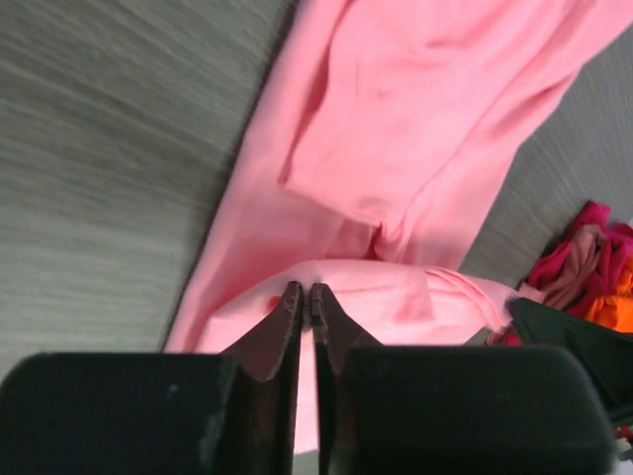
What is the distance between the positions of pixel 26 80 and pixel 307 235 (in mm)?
128

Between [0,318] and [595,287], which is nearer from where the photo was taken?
[0,318]

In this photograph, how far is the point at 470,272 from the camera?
35.9 centimetres

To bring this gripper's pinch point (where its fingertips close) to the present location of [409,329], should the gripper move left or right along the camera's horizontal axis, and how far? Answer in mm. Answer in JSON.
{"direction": "right", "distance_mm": 56}

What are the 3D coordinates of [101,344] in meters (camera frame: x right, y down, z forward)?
(-0.095, 0.046, 0.170)

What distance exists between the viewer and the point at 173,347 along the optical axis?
7.38 inches

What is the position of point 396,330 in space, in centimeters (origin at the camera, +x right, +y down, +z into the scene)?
(4.3, 5.0, 21.4)

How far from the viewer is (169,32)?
12.8cm

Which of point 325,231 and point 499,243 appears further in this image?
point 499,243

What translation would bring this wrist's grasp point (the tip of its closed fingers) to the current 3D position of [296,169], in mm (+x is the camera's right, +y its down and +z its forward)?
(-6, -50, 26)

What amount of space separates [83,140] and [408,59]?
144mm

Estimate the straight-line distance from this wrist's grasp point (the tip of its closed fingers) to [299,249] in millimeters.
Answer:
56

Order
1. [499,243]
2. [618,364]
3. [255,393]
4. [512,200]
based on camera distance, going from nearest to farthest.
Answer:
[255,393]
[618,364]
[512,200]
[499,243]

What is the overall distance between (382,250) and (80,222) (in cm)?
16.0

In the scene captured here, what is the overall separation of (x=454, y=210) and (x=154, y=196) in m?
0.194

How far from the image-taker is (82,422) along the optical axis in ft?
0.098

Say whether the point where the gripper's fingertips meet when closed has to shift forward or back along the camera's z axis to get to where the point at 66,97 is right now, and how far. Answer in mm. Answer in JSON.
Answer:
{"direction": "back", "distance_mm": 29}

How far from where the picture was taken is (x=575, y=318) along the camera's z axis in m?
0.250

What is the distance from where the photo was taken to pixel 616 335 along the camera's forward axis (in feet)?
0.795

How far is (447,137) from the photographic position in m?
0.227

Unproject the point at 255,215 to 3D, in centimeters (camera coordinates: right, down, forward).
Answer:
(-2.8, -1.1, 17.8)

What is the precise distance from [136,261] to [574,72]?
29.5 cm

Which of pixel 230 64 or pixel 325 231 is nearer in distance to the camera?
pixel 230 64

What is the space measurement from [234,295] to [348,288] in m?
0.056

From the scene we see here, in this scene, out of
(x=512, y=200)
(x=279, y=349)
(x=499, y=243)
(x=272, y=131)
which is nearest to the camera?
(x=279, y=349)

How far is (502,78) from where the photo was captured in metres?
0.230

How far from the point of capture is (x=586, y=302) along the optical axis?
430 mm
